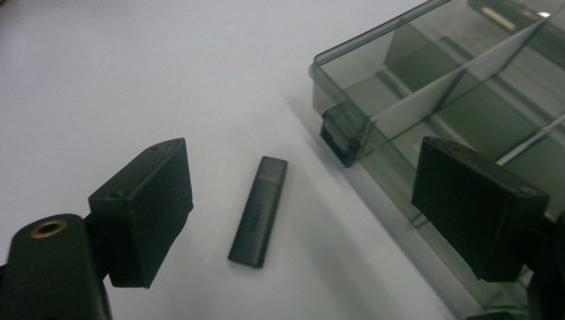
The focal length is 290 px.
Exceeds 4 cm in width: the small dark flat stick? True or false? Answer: false
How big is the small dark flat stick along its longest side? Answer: 6.1 cm
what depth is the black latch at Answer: 15.1 cm
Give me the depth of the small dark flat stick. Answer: 15.4 cm
